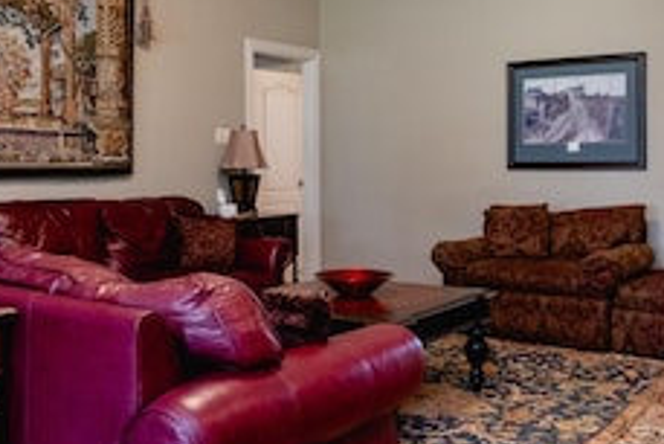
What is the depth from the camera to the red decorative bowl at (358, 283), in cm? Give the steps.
Opposite edges: (316, 275), (391, 275)
Real span across the line of sight ~ 36.7 cm
Span in pixels = 391 - 316 = 75 px
Focal length ~ 810 px
Distance = focal length * real span / span in pixels = 810 * 36.7 / 75 = 396.4 cm
